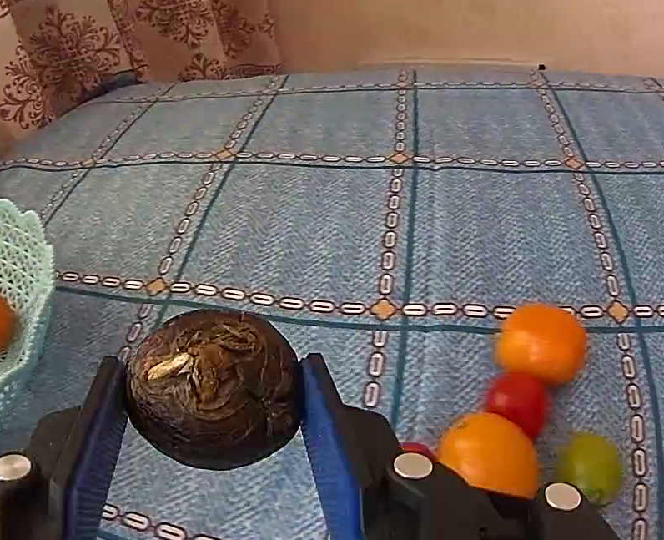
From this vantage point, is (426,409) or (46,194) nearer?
(426,409)

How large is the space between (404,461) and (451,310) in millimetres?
178

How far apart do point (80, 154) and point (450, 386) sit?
0.361 metres

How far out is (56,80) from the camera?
0.539m

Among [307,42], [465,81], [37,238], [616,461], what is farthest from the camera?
[307,42]

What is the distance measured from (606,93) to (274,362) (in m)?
0.419

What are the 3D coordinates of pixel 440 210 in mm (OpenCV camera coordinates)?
(66, -34, 303)

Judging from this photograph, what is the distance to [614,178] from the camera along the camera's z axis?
30.9 cm

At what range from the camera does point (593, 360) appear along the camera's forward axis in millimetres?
222

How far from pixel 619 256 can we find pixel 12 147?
534mm

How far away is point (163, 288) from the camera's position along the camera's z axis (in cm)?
27.9

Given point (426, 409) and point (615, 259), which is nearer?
point (426, 409)

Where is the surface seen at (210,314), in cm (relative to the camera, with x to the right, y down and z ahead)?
(-2.7, 1.0, 11.3)

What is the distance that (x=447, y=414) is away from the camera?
0.215 meters

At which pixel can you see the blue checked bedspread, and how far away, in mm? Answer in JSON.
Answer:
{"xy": [467, 221], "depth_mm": 292}

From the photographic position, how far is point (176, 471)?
20.2 centimetres

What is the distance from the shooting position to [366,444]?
8.6cm

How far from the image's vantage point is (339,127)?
1.277ft
